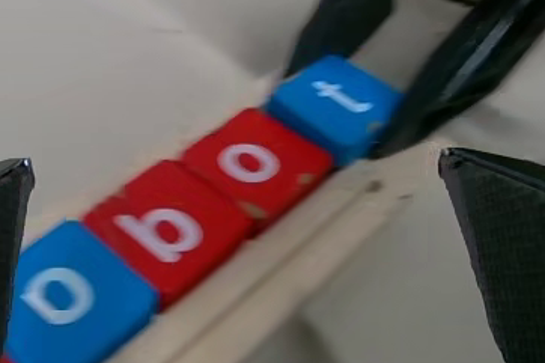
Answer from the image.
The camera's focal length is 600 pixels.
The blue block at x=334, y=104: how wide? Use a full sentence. The span of the blue block at x=334, y=104 from edge to edge is 30 mm.
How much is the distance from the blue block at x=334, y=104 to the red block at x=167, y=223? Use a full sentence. distance from the blue block at x=334, y=104 to the red block at x=167, y=223 is roughly 60 mm
